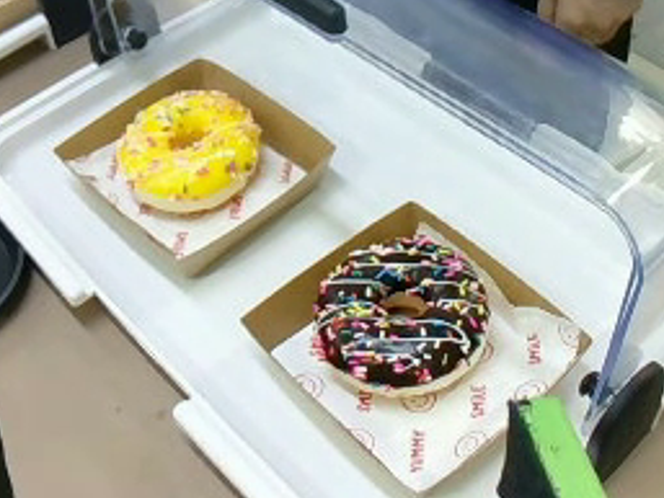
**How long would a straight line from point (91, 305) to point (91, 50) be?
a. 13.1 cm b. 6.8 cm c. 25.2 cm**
c

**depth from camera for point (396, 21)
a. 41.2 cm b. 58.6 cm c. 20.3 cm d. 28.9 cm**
a

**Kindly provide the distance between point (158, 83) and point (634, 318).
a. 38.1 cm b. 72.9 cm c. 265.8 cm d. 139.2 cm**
a

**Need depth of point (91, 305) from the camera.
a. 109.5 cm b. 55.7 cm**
b

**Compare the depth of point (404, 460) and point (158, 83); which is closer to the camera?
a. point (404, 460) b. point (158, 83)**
a

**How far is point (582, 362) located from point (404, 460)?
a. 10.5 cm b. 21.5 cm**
a

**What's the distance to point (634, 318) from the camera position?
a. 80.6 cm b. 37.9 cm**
b

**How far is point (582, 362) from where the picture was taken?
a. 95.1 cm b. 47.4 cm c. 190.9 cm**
b

